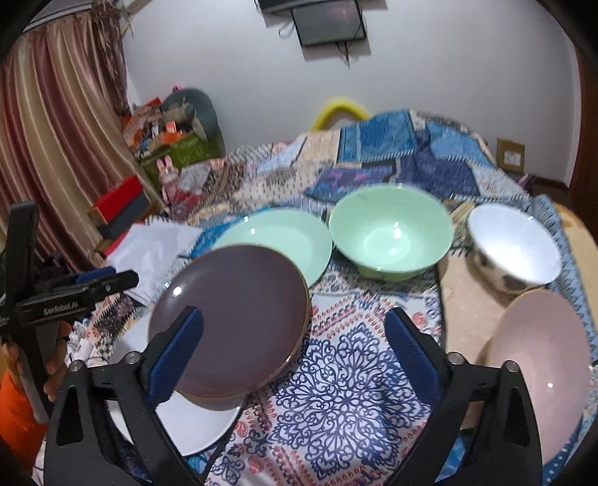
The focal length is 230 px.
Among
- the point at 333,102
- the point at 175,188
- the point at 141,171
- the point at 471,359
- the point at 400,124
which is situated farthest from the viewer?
the point at 141,171

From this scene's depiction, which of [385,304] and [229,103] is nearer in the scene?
[385,304]

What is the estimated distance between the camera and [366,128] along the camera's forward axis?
66.8 cm

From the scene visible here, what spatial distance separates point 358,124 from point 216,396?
82.9 cm

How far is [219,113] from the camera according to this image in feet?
4.826

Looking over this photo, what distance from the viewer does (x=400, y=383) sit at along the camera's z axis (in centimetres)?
15.4

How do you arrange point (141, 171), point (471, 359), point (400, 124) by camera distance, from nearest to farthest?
point (471, 359), point (400, 124), point (141, 171)

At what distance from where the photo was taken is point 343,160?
0.654m

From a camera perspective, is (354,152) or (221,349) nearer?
(221,349)

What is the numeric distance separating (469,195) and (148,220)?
985 mm

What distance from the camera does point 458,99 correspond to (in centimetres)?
94.7

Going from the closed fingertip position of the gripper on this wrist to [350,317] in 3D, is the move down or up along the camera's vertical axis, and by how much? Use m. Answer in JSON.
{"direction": "down", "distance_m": 0.030}

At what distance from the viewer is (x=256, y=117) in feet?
4.765

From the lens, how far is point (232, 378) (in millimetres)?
188

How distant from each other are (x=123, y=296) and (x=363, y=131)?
947mm

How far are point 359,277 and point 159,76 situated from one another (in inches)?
84.00

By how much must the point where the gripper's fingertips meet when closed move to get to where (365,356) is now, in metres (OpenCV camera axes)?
(0.064, 0.059, 0.052)

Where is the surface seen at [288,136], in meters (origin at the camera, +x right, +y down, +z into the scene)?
(-0.025, -0.792, 1.506)

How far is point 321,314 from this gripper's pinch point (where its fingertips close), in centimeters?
10.3

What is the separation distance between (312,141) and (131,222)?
85.0 centimetres

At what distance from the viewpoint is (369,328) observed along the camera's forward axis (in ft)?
0.646

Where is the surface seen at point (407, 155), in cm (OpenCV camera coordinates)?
(31.6, -25.3, 54.1)

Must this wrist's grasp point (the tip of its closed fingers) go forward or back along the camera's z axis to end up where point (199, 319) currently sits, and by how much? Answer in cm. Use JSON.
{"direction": "back", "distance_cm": 2.4}

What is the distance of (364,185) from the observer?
1.358ft

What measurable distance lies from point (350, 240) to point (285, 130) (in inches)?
57.57

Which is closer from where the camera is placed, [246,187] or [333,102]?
[246,187]

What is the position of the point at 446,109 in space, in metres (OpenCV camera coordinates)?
(0.985, -0.886, 1.028)
